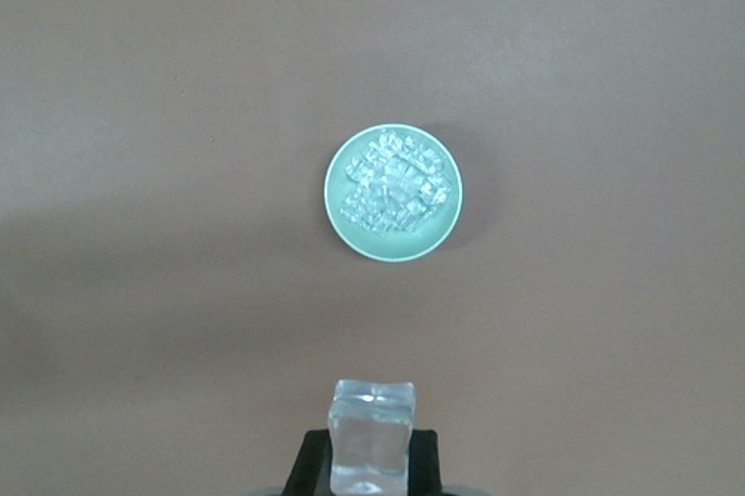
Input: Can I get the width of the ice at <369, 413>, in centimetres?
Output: 2.1 centimetres
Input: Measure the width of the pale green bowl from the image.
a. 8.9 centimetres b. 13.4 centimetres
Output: b
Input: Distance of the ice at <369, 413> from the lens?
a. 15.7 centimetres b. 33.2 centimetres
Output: a
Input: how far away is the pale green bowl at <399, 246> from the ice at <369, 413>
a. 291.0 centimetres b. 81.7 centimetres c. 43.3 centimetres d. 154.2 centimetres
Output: c
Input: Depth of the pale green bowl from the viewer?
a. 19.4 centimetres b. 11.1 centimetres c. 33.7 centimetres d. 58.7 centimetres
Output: d
